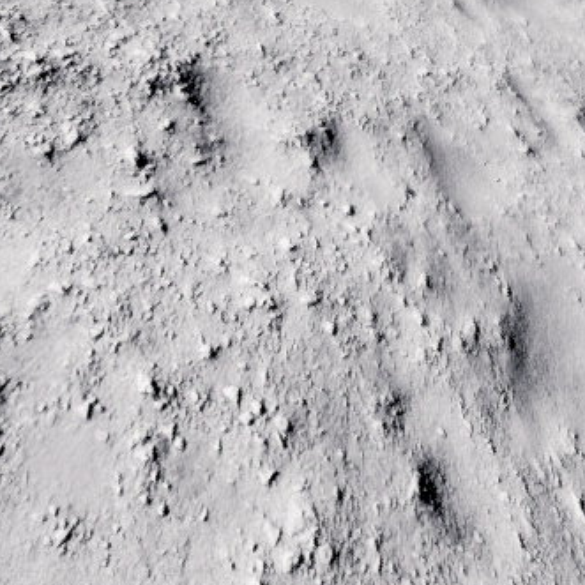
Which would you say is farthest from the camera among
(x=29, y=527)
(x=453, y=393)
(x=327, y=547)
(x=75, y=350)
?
(x=453, y=393)

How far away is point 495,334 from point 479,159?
73.8 inches

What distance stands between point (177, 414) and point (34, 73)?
2.14 meters

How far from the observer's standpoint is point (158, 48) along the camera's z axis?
12.2ft

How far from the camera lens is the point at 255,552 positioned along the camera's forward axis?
2560 millimetres

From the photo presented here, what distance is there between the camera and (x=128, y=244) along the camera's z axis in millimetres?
2907

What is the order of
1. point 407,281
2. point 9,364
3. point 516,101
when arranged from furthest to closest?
1. point 516,101
2. point 407,281
3. point 9,364

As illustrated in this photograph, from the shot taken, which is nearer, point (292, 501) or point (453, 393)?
point (292, 501)

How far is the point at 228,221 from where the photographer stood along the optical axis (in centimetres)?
331

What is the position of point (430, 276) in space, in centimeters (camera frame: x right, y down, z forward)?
(93, -14, 397)

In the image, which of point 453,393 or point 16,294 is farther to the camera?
point 453,393

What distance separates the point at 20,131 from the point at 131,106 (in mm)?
723

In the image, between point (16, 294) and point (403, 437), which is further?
point (403, 437)

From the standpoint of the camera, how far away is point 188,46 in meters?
3.90

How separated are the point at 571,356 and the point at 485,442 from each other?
1.30m

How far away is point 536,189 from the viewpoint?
5314 millimetres

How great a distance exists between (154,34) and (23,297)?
2.27 metres

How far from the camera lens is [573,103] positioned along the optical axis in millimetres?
6655

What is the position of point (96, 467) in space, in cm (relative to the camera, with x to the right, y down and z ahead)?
(-79, 67, 239)

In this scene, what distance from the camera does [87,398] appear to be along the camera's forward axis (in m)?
2.48

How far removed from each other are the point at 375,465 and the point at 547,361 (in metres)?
1.79

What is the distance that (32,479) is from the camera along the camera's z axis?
2.26m

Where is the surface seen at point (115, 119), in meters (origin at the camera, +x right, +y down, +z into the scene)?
(-1.08, -1.06, 3.25)
